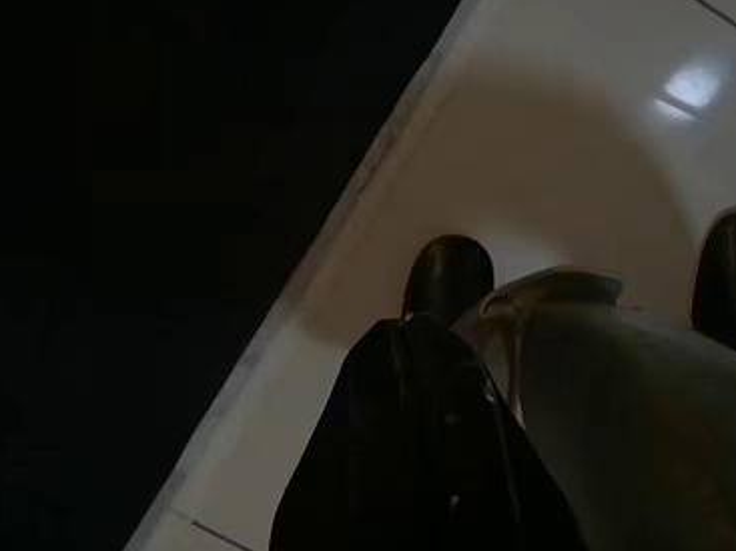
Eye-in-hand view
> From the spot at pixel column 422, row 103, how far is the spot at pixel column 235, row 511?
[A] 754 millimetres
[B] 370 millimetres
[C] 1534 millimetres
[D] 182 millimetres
B
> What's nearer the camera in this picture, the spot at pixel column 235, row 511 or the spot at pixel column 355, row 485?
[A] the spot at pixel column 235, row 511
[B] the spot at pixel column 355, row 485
B
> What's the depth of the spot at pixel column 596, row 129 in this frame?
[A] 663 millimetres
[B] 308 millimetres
A
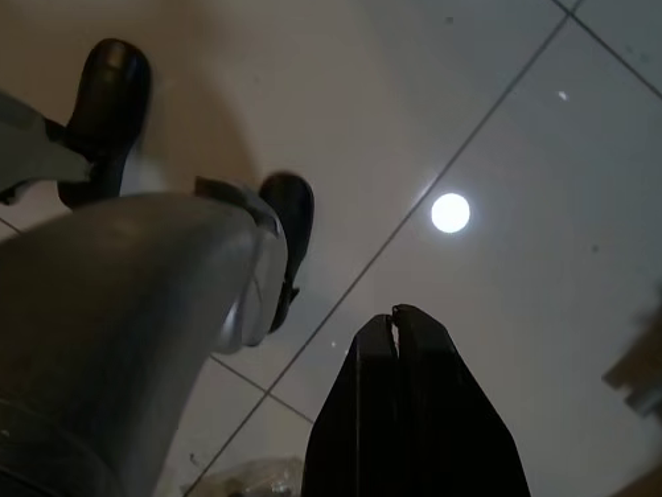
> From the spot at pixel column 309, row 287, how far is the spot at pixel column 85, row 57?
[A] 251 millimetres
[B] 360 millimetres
B
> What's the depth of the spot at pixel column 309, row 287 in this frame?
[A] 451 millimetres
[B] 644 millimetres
B
